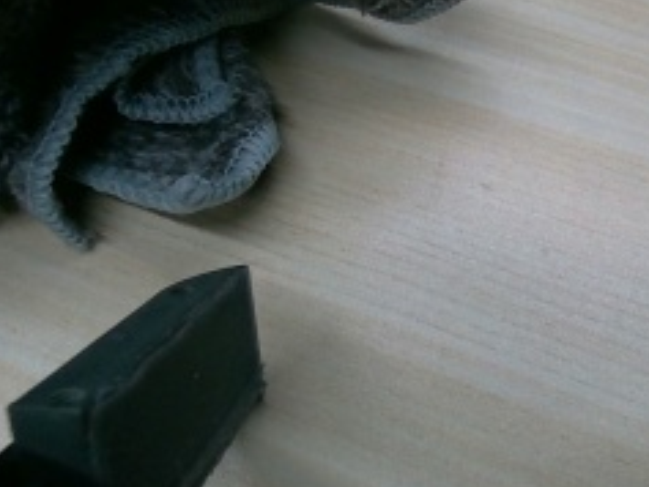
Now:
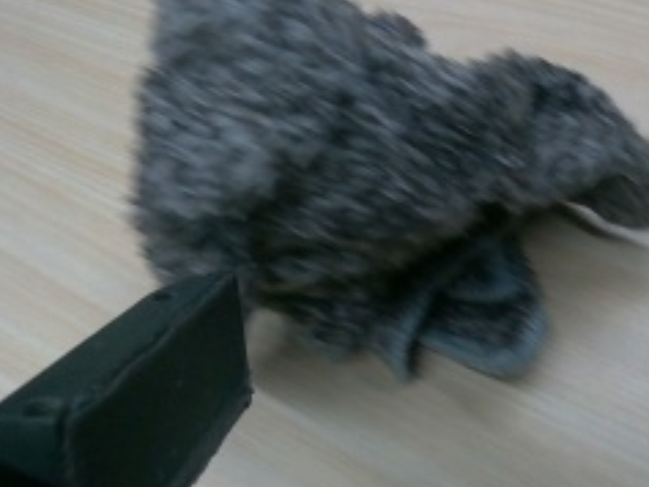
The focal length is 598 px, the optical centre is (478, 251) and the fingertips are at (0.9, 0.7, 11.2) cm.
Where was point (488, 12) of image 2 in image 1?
out of view
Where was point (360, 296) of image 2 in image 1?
out of view
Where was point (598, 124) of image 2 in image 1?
out of view
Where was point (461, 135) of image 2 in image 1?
out of view
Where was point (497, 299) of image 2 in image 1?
[201, 117]
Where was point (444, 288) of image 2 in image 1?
[110, 99]
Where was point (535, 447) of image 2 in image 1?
[262, 316]
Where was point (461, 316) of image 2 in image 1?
[152, 145]
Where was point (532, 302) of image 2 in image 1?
[255, 118]
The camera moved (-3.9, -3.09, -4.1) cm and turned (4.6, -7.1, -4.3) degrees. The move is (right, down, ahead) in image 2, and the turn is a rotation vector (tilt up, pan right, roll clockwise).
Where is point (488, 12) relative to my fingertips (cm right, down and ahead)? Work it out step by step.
In image 1: out of view, so can't triangulate
Estimated depth ≈ 23.9 cm
Right of the camera = (x - centre x) × depth / focal length = (488 - 478) × 23.9 / 598 = 0.4 cm
Down from the camera = (y - centre y) × depth / focal length = (12 - 251) × 23.9 / 598 = -9.6 cm
Offset = (right, down, depth) - fingertips = (0.4, -9.6, 23.9) - (0.9, 0.7, 11.2) = (-0.5, -10.3, 12.7) cm
Between the fingers? no
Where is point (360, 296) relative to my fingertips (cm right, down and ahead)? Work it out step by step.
In image 1: out of view, so can't triangulate
Estimated depth ≈ 14.4 cm
Right of the camera = (x - centre x) × depth / focal length = (360 - 478) × 14.4 / 598 = -2.8 cm
Down from the camera = (y - centre y) × depth / focal length = (296 - 251) × 14.4 / 598 = 1.1 cm
Offset = (right, down, depth) - fingertips = (-2.8, 1.1, 14.4) - (0.9, 0.7, 11.2) = (-3.7, 0.4, 3.2) cm
Between the fingers? no
